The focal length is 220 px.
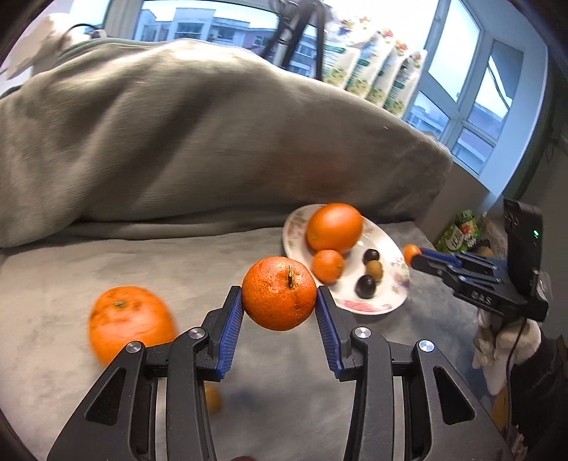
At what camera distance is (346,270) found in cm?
27.2

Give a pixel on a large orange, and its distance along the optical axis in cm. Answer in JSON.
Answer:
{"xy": [130, 323], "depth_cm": 10.7}

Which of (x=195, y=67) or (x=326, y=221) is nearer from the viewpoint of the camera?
(x=195, y=67)

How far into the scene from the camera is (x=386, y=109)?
429 mm

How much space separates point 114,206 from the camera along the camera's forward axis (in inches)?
7.27

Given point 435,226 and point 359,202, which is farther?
point 435,226

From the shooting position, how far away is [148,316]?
0.393 ft

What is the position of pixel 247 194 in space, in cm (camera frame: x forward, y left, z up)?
(24.2, 3.7, 4.6)

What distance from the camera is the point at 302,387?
6.07 inches

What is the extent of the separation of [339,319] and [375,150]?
0.258 meters

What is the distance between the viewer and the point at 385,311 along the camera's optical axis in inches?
7.83

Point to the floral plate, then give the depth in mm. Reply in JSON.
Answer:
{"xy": [385, 301], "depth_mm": 221}

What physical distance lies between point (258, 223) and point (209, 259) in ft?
0.286

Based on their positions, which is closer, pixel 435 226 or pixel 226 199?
pixel 226 199

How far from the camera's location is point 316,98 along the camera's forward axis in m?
0.189

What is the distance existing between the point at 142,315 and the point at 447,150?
0.550 m

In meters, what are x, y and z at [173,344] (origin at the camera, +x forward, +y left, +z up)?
(0.068, 0.040, -0.041)

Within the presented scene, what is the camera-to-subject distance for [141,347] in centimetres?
6.3

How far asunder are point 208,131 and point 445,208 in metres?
0.659
